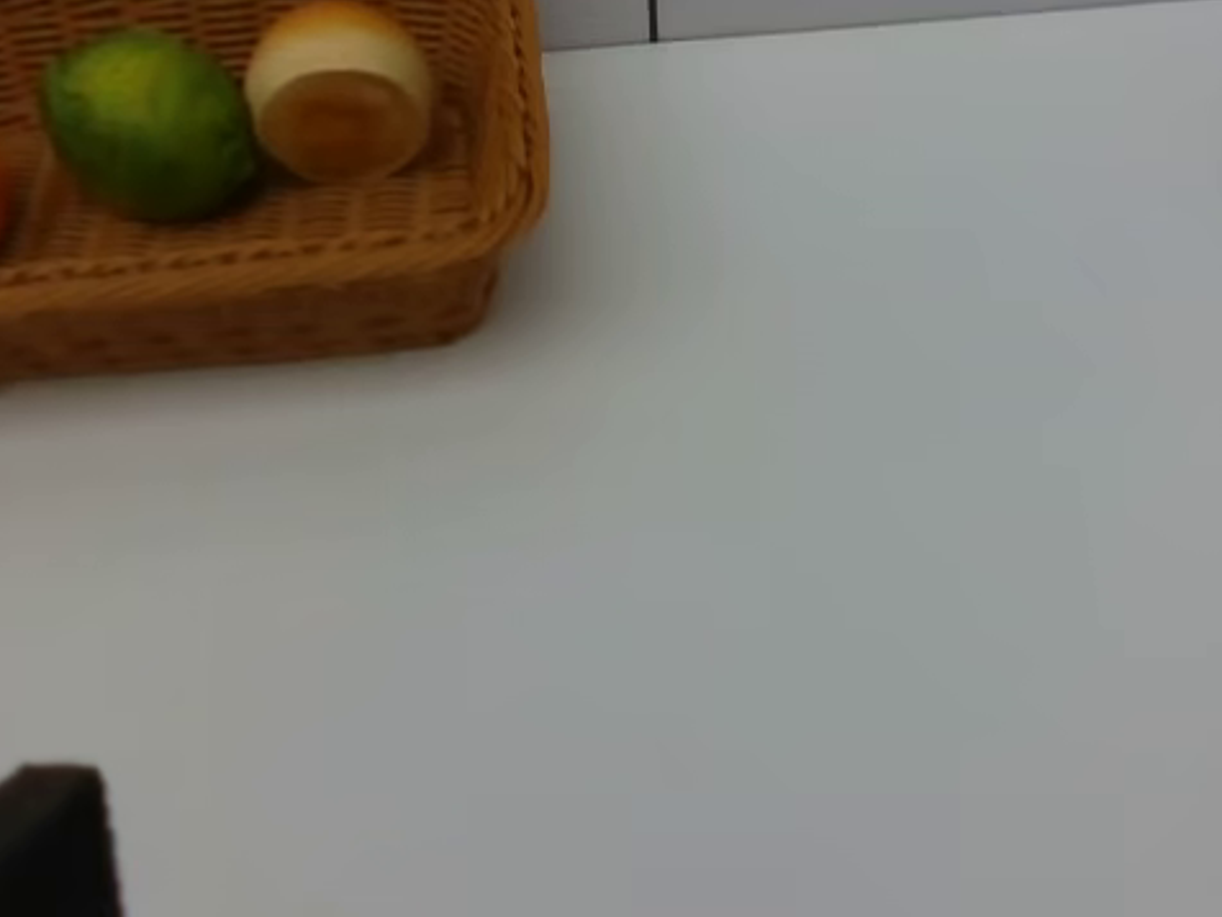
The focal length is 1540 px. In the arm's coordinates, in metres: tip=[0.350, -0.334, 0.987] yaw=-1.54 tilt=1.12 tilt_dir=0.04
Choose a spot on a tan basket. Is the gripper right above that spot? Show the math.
Tan basket: at (196, 294)
Spot straight below the gripper: below the picture
Error right in the picture: about -0.142 m
Error up in the picture: about 0.301 m
Picture right, in the arm's axes = (cos(yaw), sin(yaw)) = (cos(-1.54), sin(-1.54)) = (0.031, -1.000)
Picture up, in the arm's axes = (-sin(yaw), cos(yaw)) = (1.000, 0.031)
Move = error right * picture right + error up * picture up = -0.142 * (0.031, -1.000) + 0.301 * (1.000, 0.031) = (0.297, 0.151) m
New position = tip + move = (0.350, -0.334) + (0.297, 0.151) = (0.647, -0.183) m
Distance to move = sqrt(0.297^2 + 0.151^2) = 0.333 m
Lined up (within 0.02 m)? 0.333 >= 0.02, so no
